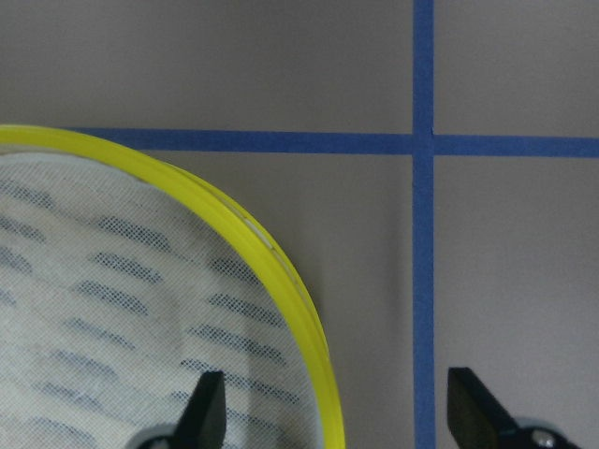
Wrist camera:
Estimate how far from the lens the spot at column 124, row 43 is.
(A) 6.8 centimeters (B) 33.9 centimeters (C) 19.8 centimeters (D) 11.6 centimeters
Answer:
C
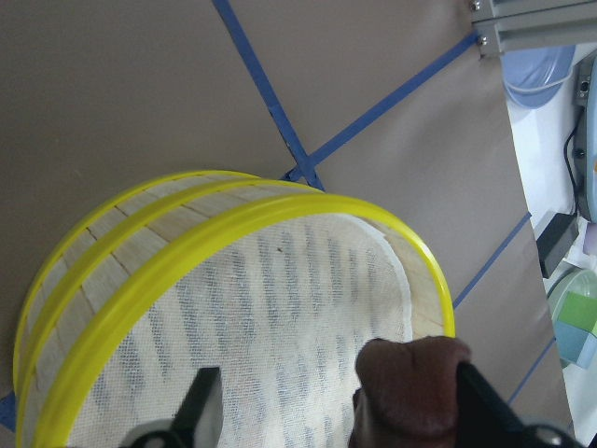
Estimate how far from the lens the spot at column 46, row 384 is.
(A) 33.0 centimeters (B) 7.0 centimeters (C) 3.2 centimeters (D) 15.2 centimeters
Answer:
D
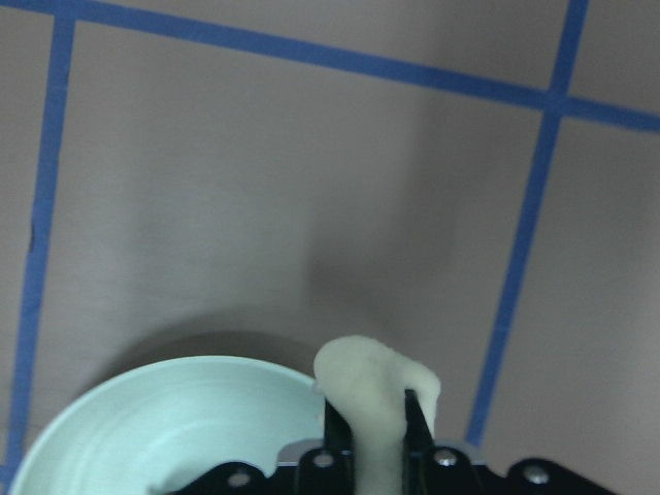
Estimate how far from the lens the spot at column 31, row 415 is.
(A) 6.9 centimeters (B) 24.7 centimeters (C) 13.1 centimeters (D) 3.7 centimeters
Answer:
B
